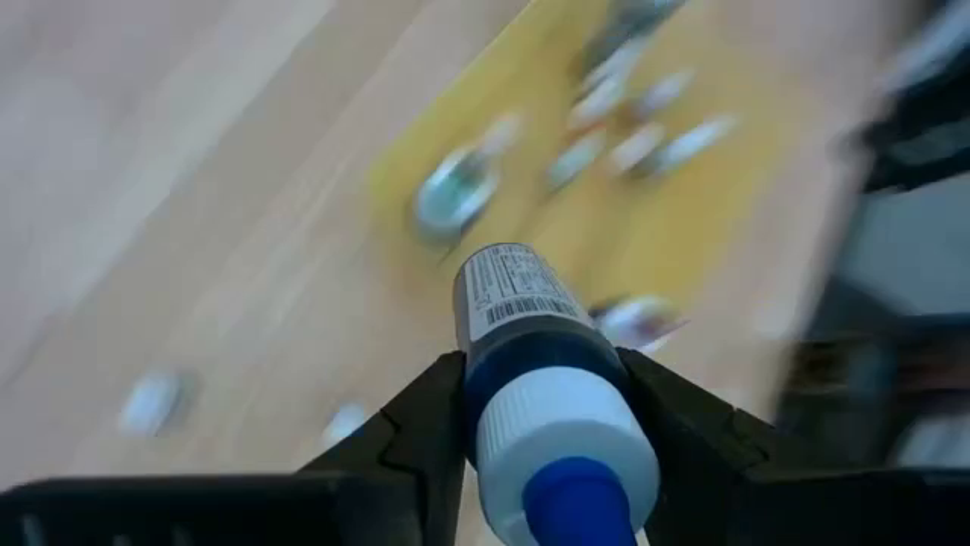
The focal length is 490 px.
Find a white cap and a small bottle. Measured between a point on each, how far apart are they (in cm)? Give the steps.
White cap: pixel (556, 416), depth ≈ 7.1 cm
Small bottle: pixel (561, 452), depth ≈ 7.1 cm
Difference in the image plane ≈ 0.5 cm
Depth difference = 7.1 - 7.1 = 0.0 cm
Total distance = sqrt(difference in the image plane^2 + depth difference^2) = sqrt(0.5^2 + 0.0^2) = 0.5 cm
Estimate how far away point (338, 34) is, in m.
0.33
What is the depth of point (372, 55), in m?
0.34
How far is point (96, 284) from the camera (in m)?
0.26
